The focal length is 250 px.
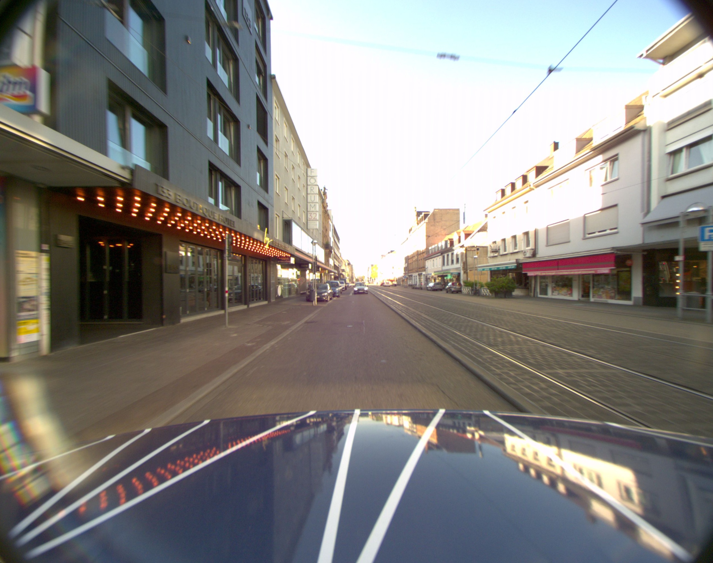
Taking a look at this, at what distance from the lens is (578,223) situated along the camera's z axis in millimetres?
18831

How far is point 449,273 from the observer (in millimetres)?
41223

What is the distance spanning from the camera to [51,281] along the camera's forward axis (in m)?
5.21

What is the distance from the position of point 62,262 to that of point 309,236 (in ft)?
75.6

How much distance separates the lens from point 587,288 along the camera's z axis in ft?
61.5

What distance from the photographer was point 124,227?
684 cm

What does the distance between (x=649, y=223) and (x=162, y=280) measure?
22.9m

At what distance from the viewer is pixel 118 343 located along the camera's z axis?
6.66m

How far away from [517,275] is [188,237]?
3353 centimetres

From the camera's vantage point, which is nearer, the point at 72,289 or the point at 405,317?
the point at 72,289

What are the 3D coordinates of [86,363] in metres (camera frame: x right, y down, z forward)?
(-5.54, 1.62, 5.11)

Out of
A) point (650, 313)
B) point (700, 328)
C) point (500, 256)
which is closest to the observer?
point (700, 328)

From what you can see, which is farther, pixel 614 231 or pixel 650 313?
pixel 614 231

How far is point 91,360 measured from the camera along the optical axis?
531 cm

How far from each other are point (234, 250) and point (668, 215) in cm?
2245

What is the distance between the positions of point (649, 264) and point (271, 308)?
72.2ft

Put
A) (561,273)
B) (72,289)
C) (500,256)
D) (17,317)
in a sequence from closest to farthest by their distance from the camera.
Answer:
(17,317) → (72,289) → (561,273) → (500,256)

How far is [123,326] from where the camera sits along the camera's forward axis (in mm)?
8289

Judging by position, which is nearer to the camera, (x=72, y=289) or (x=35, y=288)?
(x=35, y=288)

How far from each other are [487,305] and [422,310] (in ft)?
22.0

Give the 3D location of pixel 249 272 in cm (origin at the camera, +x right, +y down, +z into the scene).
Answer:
(-651, -74, 1508)

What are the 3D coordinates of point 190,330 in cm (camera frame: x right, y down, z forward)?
(-573, 156, 857)

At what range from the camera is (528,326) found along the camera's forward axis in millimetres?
8832
